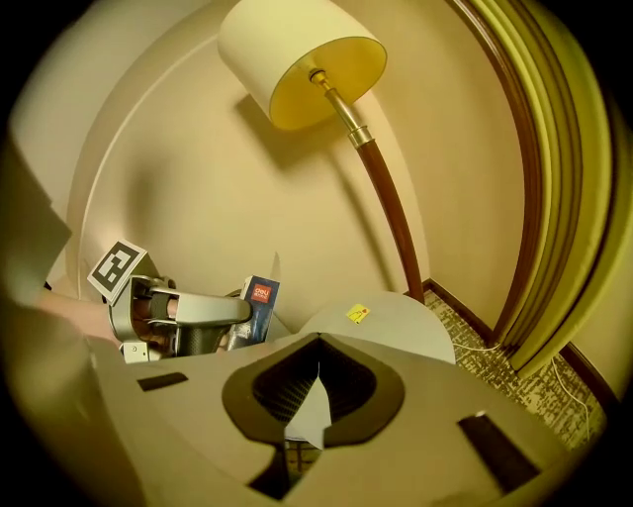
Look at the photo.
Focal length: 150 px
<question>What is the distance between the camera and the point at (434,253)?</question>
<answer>31.1in</answer>
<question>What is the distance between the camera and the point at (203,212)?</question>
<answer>25.6in</answer>
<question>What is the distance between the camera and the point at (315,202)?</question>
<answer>27.6in</answer>
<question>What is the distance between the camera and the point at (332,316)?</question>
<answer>20.8in</answer>
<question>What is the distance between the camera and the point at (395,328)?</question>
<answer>15.0in</answer>
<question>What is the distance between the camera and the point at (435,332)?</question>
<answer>11.9in</answer>
